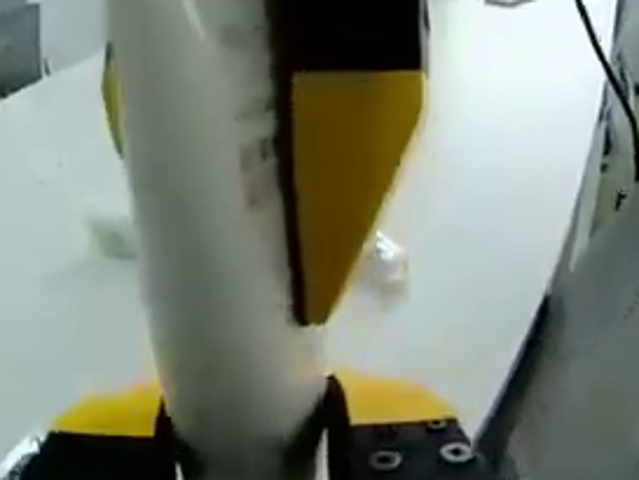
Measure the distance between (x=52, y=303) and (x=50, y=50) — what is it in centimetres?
277.6

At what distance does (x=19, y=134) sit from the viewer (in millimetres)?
742

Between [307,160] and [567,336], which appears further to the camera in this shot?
[567,336]

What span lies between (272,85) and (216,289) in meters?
0.032

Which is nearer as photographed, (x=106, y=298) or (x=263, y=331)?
(x=263, y=331)

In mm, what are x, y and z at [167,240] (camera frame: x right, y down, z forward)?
(-22, 0, 69)

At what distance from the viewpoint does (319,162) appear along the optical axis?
0.248 ft

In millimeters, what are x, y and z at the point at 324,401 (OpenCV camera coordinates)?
(2, 36, 105)

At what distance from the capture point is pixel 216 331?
3.04 inches

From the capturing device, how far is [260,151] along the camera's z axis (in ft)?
0.231

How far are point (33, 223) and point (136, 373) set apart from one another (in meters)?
0.284

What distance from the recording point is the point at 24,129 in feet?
2.479

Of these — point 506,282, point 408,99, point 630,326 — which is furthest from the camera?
point 506,282

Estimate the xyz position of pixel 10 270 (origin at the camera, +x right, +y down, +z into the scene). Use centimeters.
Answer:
(-30.4, 4.2, 42.4)

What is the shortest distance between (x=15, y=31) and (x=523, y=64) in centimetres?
210.9

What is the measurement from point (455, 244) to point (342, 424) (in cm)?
29.9

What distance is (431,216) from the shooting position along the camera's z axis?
40.7 centimetres

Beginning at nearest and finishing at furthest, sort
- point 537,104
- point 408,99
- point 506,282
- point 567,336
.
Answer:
point 408,99, point 567,336, point 506,282, point 537,104

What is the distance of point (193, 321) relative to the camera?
2.98 inches

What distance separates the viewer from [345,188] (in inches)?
3.02

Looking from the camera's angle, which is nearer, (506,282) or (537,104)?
(506,282)

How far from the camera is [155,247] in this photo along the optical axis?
0.070 metres

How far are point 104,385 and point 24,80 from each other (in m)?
2.146
